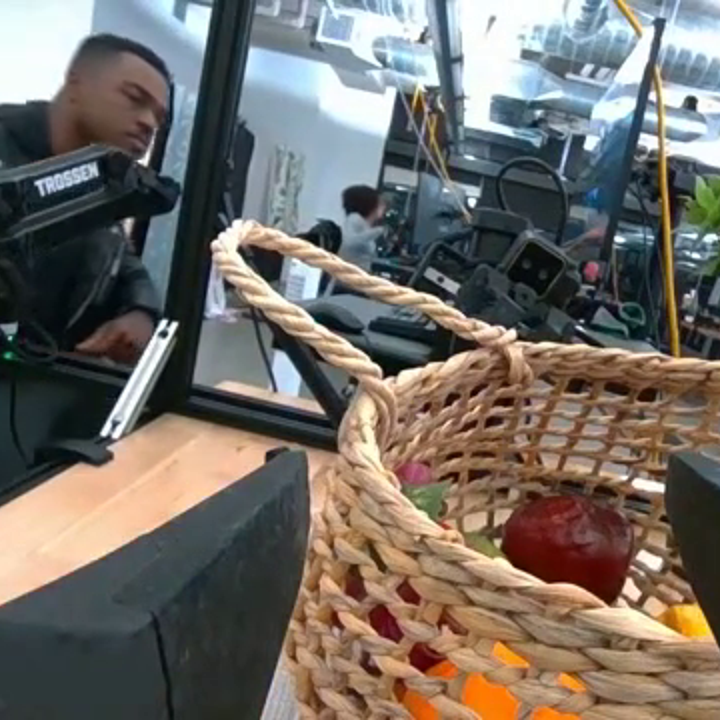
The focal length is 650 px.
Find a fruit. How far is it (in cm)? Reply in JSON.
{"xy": [569, 537], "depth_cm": 42.3}
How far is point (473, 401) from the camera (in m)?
0.376
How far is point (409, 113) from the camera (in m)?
4.868
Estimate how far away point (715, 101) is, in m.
4.742
